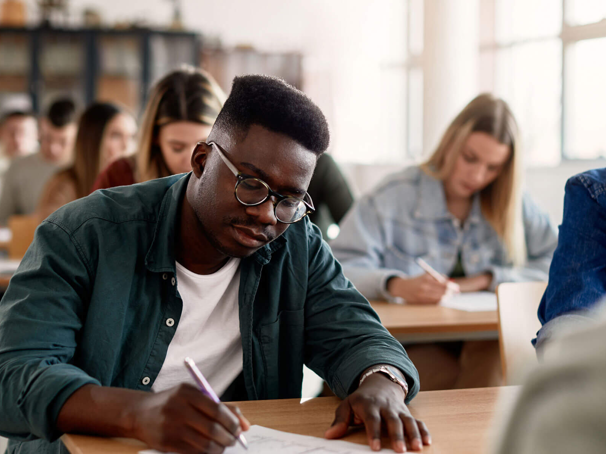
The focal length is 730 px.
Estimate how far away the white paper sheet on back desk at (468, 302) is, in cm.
224.2
